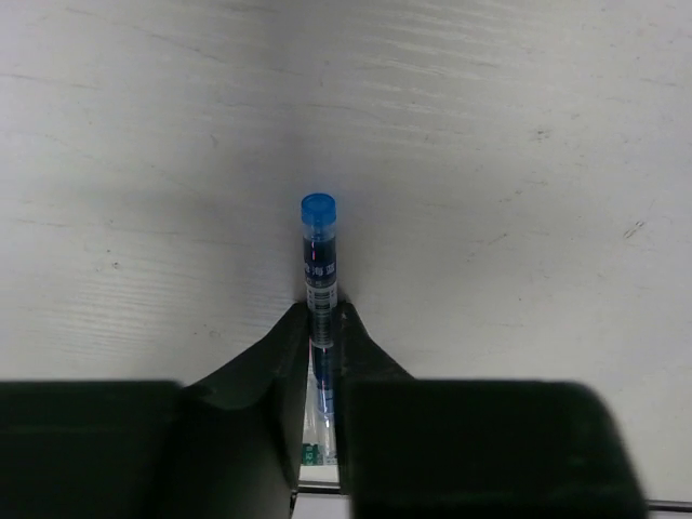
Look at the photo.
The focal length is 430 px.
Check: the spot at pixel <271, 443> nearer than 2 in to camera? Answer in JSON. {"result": false}
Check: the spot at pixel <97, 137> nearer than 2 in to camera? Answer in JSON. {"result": false}
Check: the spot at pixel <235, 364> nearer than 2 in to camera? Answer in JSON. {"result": false}
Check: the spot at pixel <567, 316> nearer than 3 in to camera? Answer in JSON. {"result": false}
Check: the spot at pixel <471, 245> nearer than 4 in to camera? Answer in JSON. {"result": false}
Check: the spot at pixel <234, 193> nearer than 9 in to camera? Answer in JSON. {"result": true}
